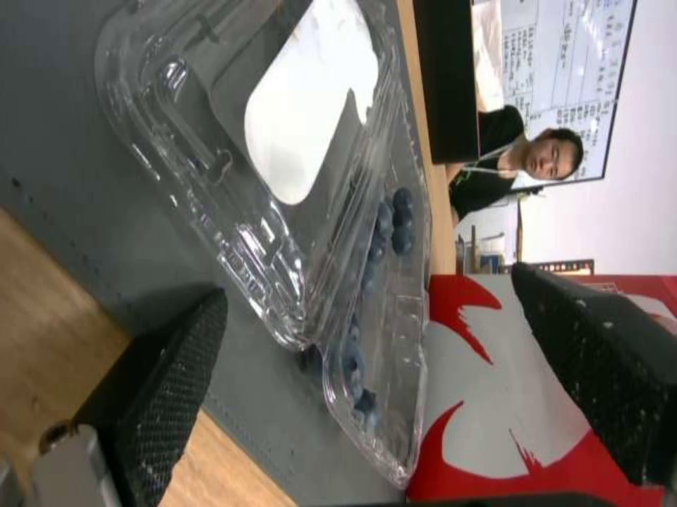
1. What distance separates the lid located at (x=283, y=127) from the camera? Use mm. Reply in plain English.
The camera is 115 millimeters from the lid located at (x=283, y=127).
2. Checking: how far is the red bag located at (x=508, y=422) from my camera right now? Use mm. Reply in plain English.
Approximately 335 millimeters.
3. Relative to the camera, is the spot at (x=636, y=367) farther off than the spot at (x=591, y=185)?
Nope.
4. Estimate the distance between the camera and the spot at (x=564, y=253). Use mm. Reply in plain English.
Looks like 2922 millimeters.
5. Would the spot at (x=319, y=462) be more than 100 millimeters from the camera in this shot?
Yep.
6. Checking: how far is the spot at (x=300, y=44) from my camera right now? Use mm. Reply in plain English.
Around 128 millimeters.
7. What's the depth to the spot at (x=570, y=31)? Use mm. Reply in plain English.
2095 millimeters or so.
